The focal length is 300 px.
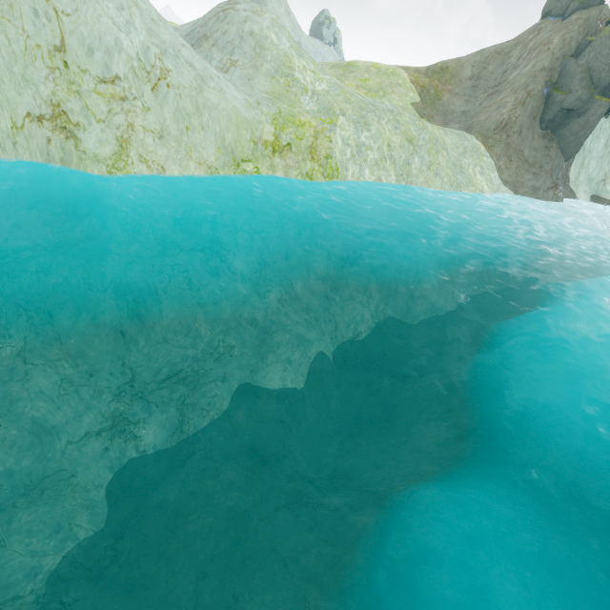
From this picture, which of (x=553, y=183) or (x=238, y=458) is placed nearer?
(x=238, y=458)

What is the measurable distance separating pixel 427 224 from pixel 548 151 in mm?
18626

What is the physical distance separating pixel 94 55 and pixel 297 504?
21.2 m

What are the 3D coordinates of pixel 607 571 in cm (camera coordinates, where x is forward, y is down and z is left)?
(675, 590, -670)

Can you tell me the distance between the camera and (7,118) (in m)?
13.0

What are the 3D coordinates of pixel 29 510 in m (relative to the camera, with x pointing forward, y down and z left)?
(9.75, 6.57, 8.82)

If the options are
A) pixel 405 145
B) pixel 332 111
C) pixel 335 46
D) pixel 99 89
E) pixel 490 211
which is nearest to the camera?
pixel 99 89

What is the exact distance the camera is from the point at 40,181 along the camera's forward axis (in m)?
14.2

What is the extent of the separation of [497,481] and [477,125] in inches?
1326

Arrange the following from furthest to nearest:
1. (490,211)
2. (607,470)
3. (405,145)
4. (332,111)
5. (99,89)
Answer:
1. (490,211)
2. (405,145)
3. (332,111)
4. (99,89)
5. (607,470)

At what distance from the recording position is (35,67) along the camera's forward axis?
13.1 meters

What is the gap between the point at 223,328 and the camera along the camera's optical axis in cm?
1472

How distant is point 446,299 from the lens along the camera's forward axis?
22.1 meters

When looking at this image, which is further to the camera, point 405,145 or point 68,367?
point 405,145

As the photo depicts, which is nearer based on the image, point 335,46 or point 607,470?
point 607,470

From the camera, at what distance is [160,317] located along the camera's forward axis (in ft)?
45.4

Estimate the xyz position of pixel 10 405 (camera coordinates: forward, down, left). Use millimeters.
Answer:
(10930, 3603, 10537)

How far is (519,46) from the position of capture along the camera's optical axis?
3300 cm

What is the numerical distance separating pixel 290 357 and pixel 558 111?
35.1 m

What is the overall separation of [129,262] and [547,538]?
54.8 feet

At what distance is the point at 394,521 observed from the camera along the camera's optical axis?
28.6ft

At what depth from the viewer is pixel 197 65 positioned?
54.6 feet

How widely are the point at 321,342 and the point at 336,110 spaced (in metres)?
17.1
